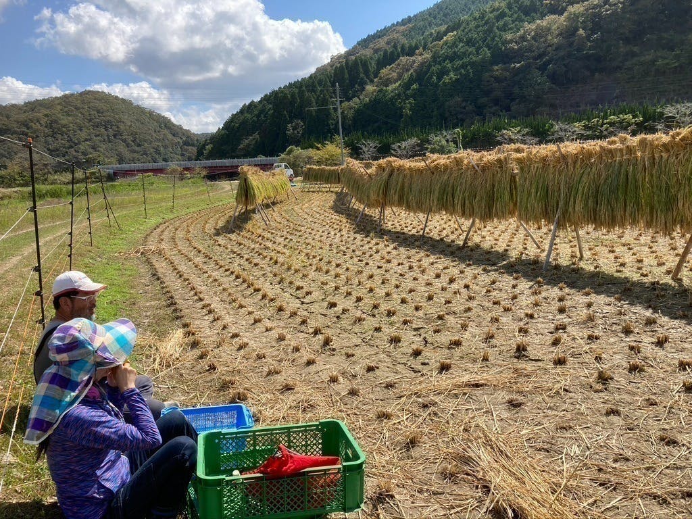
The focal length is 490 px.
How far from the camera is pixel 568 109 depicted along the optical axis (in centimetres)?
7256

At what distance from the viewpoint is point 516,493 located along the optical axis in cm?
312

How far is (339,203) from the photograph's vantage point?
2525cm

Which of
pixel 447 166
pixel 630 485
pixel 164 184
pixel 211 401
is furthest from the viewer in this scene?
pixel 164 184

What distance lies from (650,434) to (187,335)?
212 inches

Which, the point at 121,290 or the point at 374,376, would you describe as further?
the point at 121,290

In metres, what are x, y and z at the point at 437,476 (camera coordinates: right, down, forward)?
(0.65, 1.53, 3.45)

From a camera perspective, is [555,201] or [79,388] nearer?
[79,388]

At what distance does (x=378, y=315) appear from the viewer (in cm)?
712

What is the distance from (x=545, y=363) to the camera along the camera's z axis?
508 cm

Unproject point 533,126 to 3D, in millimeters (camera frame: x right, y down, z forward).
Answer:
(20926, -14818, 54500)

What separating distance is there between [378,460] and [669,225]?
6.40 m

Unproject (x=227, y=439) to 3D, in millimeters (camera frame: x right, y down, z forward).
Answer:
(-747, 1135, 3078)

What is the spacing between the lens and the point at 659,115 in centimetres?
4497

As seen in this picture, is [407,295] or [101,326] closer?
[101,326]

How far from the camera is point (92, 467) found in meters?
2.63

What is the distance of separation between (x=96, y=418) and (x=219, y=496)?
0.76m

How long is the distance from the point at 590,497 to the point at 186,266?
9.91m

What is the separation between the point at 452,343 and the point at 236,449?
3.32 metres

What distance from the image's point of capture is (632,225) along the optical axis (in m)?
8.07

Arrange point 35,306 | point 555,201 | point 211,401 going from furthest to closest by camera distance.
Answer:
1. point 555,201
2. point 35,306
3. point 211,401

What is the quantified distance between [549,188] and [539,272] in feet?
5.60

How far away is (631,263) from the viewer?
27.9 feet
